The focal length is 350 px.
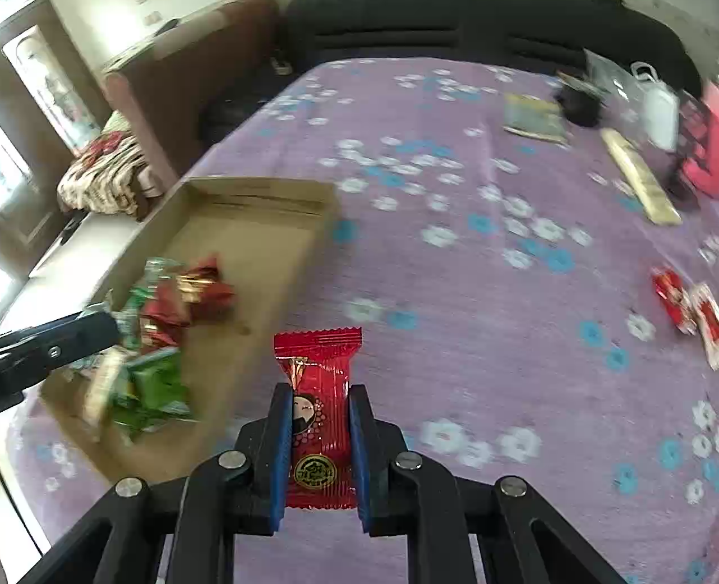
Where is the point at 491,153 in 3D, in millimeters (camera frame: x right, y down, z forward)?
(148, -152, 343)

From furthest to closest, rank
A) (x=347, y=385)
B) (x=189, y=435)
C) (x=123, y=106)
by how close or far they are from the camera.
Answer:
(x=123, y=106), (x=189, y=435), (x=347, y=385)

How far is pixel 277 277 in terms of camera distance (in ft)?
0.95

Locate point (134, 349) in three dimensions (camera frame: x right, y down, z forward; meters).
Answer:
(-0.203, 0.052, 0.262)

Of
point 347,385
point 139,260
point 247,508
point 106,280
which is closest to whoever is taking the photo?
point 247,508

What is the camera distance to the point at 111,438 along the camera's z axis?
21.8 cm

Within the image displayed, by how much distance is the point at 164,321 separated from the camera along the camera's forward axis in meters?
0.24

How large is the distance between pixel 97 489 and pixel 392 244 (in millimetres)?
334

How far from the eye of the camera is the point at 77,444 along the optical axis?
18.5 centimetres

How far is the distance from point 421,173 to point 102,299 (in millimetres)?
355

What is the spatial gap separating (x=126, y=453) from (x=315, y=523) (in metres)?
0.17

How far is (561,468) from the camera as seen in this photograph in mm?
169

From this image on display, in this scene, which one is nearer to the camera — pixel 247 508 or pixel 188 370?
pixel 247 508

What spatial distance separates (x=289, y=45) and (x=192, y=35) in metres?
0.46

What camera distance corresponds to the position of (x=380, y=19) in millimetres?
1079

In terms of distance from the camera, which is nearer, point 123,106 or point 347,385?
point 347,385

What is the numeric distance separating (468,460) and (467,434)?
17 mm

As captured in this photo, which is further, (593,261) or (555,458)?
(593,261)

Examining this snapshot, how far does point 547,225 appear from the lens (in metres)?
0.27

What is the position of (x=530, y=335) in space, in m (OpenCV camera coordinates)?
(0.123, 0.029, 0.225)

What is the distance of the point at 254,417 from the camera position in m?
0.22

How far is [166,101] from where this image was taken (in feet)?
3.37

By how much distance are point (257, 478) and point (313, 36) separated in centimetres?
165.2
